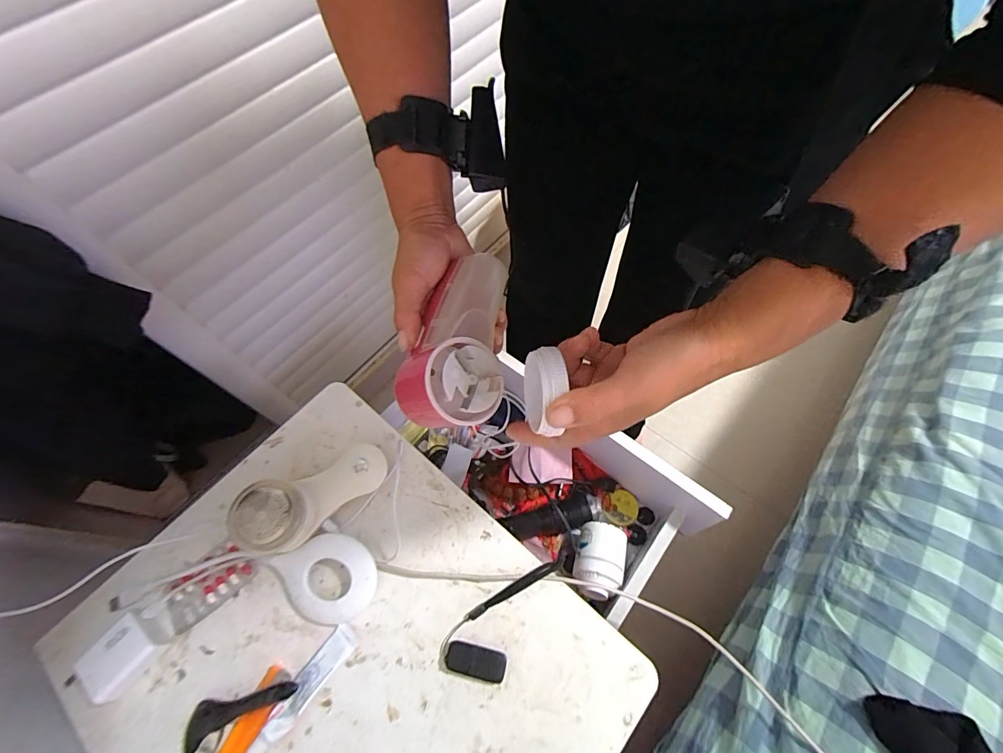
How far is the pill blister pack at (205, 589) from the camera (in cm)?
42.6
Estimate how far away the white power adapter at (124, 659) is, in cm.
39.3
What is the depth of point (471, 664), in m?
0.381
